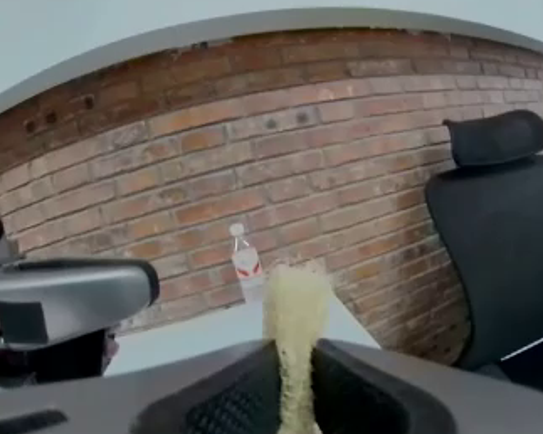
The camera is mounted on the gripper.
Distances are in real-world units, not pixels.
What's the spatial distance between point (x=491, y=195) and point (x=448, y=63)? Use a full sentence.

Between point (x=491, y=195) and point (x=448, y=63), the distance is 499 mm.

Pick the farther one: point (x=448, y=63) or point (x=491, y=195). Use a full sentence.

Between point (x=448, y=63) and point (x=491, y=195), the one lying at greater depth is point (x=448, y=63).

What's nearer the camera in this picture, point (x=379, y=391) or point (x=395, y=98)? Use a full sentence.

From the camera's viewpoint, the closer of point (x=379, y=391) and point (x=395, y=98) is point (x=379, y=391).

